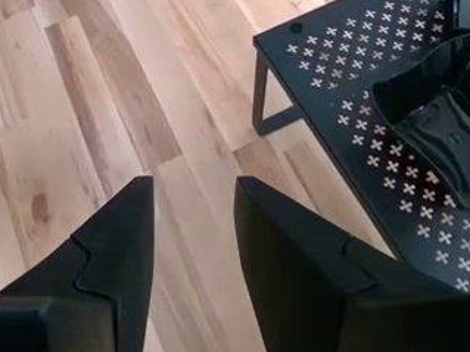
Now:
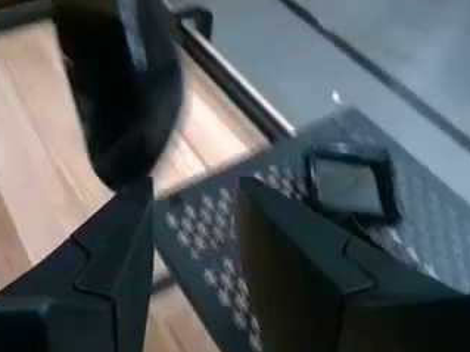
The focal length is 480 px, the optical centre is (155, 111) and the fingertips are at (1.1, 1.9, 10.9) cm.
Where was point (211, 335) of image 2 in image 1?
[332, 159]
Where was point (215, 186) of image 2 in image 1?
[340, 17]
